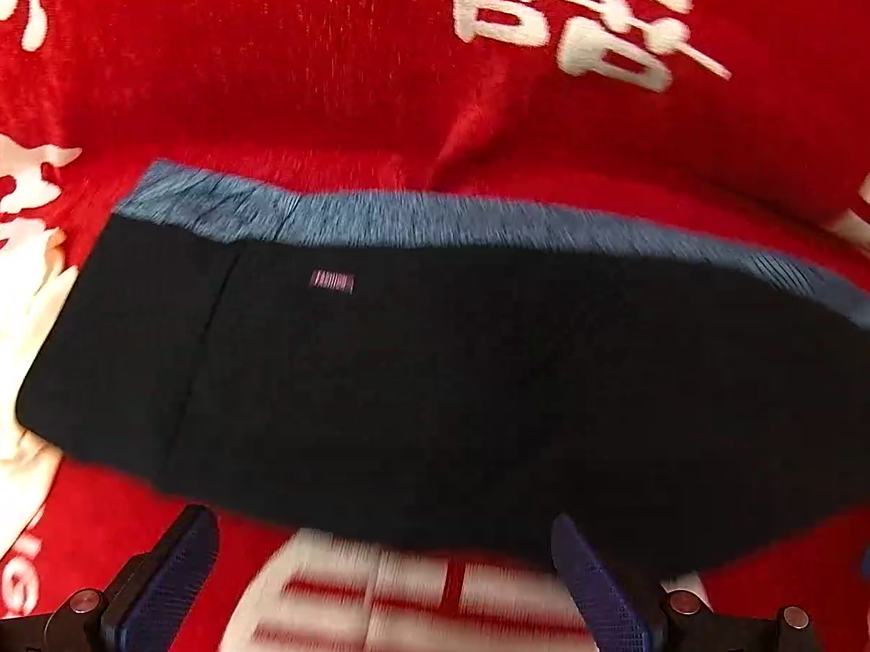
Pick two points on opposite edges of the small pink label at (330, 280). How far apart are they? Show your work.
Physical size: about 2.3 cm
Opposite edges: (310, 277), (354, 285)
Size in the image = sqrt((354 - 310)^2 + (285 - 277)^2) = 45 px
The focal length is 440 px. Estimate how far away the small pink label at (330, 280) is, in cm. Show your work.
Distance = focal length * physical size / size in the image = 440 * 2.3 / 45 = 22.5 cm
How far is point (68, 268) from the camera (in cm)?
25.0
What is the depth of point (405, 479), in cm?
20.0
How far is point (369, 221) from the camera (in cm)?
23.2
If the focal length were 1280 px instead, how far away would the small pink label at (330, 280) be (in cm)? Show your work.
Distance = focal length * physical size / size in the image = 1280 * 2.3 / 45 = 65.4 cm
